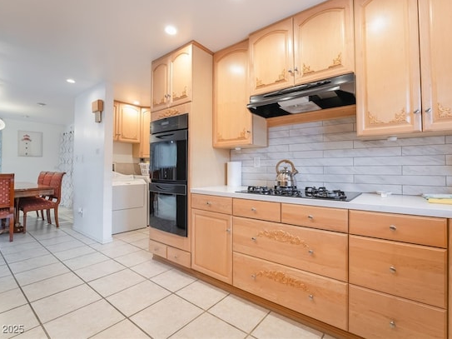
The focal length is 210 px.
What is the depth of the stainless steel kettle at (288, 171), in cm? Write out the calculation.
Endpoints: (286, 159), (286, 186)
True size ≈ 26.5 cm
Size in the image = 186 - 159 = 27 px
Distance from the camera = focal length * true size / size in the image = 210 * 26.5 / 27 = 206.1 cm
